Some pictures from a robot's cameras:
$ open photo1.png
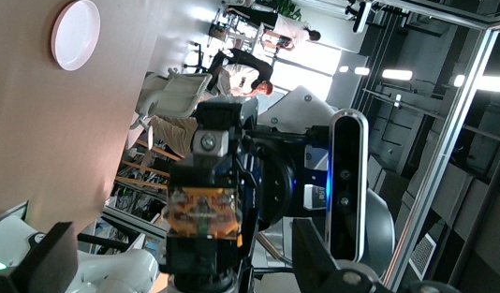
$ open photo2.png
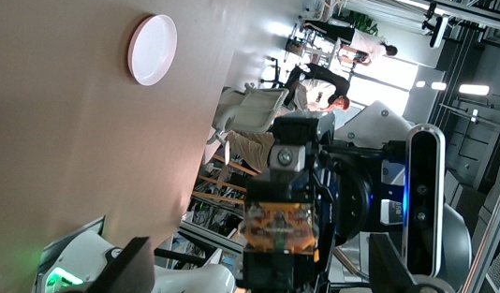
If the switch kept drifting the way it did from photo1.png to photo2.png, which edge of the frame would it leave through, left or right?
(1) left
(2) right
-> 2
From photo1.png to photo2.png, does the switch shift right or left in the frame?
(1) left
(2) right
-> 2
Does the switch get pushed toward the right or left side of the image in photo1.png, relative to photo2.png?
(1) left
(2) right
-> 1
